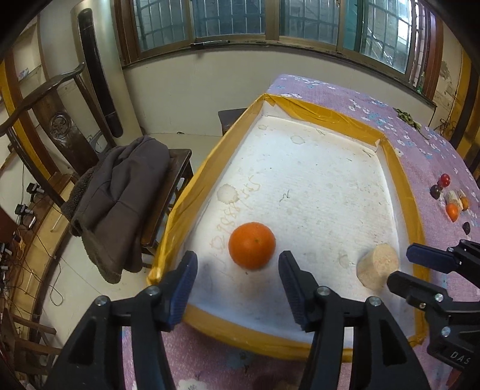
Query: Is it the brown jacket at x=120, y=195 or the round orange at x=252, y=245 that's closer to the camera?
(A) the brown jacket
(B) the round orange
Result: B
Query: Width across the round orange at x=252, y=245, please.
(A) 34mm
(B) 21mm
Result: A
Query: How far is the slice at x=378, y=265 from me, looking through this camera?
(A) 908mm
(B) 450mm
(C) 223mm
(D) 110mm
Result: D
